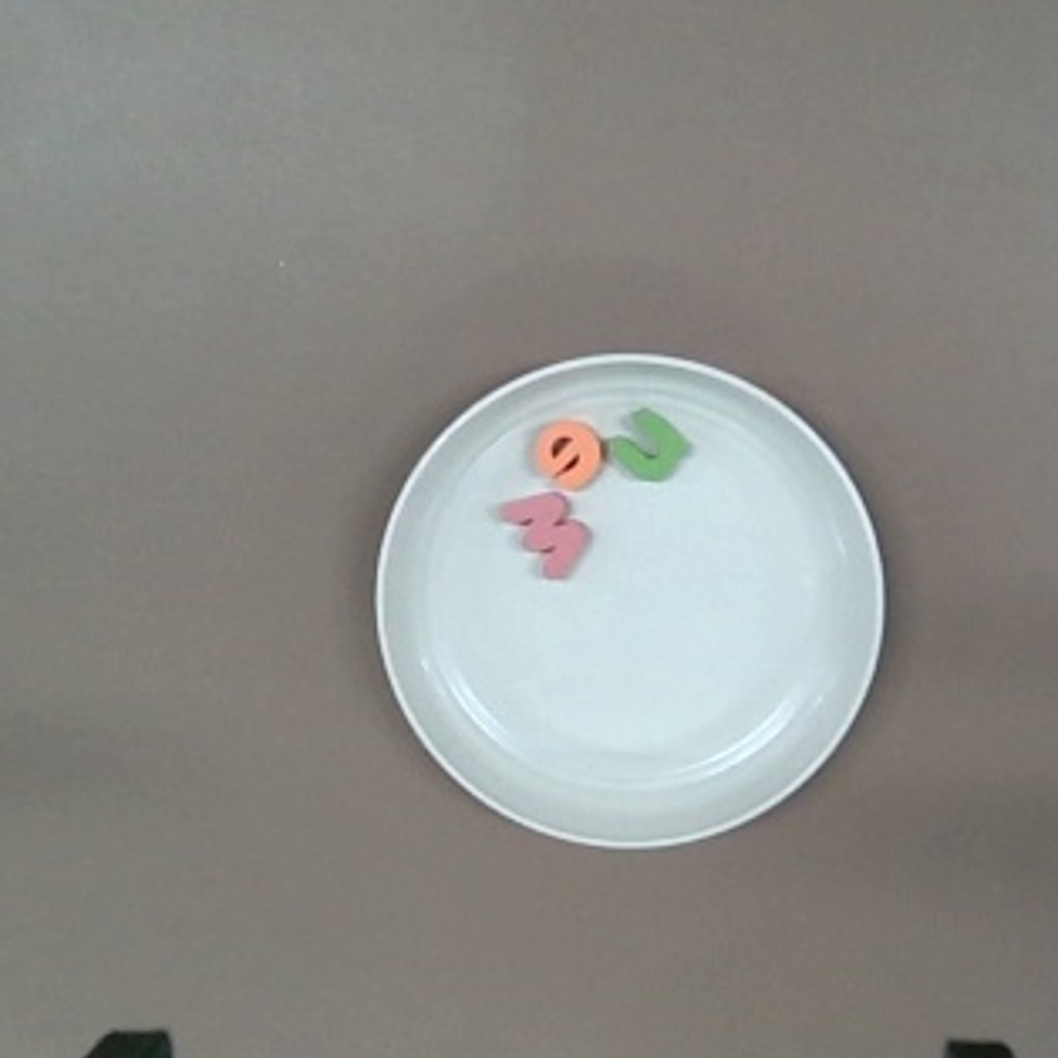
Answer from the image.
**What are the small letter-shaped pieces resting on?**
The letter-shaped pieces are on a round plate.

**check: width of the beige plate at (651, 695) < 0.3 meters?**
yes

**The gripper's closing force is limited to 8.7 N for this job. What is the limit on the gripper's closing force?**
8.7 N

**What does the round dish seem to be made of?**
It seems to be made of glazed ceramic or a similar glossy material.

**Give me the range from the camera to the beige plate at (651, 695).**
The camera is 0.541 meters from the beige plate at (651, 695).

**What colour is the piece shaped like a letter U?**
Green

